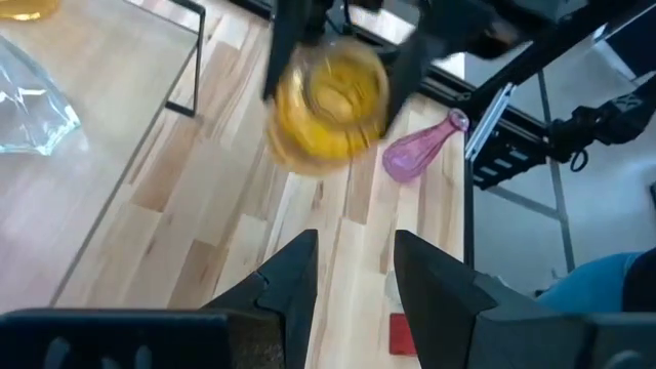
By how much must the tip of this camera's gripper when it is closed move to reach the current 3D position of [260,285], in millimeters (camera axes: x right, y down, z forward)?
(-24, 1, -42)

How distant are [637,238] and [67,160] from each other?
3078 mm

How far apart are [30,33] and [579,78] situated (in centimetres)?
366.1

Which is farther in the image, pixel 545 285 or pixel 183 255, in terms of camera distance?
pixel 545 285

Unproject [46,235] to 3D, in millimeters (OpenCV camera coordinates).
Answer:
(-193, 32, 224)

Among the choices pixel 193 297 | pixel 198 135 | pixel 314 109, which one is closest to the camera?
pixel 314 109

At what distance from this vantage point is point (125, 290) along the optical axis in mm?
350

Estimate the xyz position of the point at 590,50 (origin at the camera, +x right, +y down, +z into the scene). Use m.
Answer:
(2.546, -1.335, 3.206)

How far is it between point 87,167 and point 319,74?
0.693 feet

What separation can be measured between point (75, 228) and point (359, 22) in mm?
589

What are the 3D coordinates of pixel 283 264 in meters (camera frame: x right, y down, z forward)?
(-0.011, 0.018, 0.078)

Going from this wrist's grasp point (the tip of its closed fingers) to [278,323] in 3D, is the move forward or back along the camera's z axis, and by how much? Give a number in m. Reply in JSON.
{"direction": "back", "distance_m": 0.055}

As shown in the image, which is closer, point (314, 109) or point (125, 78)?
point (314, 109)

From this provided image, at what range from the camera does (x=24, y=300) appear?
20.7cm

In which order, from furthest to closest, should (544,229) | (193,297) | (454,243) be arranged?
(544,229) > (454,243) > (193,297)

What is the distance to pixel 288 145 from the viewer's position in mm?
152

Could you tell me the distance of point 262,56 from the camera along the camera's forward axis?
21.14 inches

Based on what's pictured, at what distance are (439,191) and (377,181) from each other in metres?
0.12

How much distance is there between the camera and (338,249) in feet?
1.52

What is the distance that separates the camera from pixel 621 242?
2.17 meters

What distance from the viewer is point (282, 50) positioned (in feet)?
0.52

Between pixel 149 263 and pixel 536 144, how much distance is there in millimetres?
762

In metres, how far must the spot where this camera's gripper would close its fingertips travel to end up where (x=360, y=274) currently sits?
0.37

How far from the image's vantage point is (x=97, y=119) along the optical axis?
10.37 inches

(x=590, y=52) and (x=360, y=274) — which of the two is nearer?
(x=360, y=274)

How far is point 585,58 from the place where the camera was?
308.2 centimetres

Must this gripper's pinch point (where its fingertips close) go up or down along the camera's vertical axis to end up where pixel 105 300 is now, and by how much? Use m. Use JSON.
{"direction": "down", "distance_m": 0.098}
